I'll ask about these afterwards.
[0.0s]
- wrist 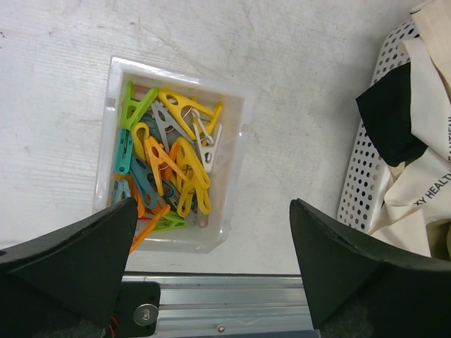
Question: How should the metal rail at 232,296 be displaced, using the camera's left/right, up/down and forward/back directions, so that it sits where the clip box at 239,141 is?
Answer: Right: 0.002 m, up: 0.194 m and back: 0.124 m.

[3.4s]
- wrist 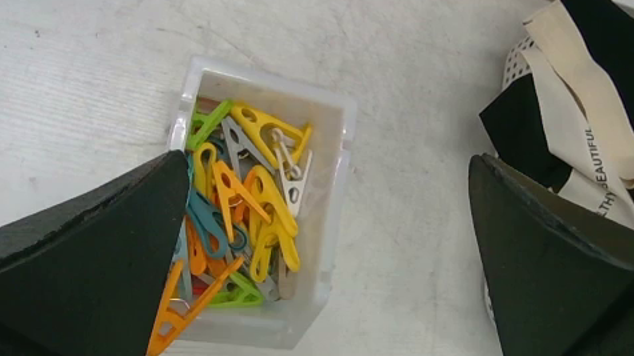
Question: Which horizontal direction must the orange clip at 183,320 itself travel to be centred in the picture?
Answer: Right.

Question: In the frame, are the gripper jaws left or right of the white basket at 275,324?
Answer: Right.

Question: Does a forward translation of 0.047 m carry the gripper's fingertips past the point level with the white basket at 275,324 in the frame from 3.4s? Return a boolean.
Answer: True

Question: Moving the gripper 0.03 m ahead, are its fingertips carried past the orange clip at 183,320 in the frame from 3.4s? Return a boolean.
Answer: True

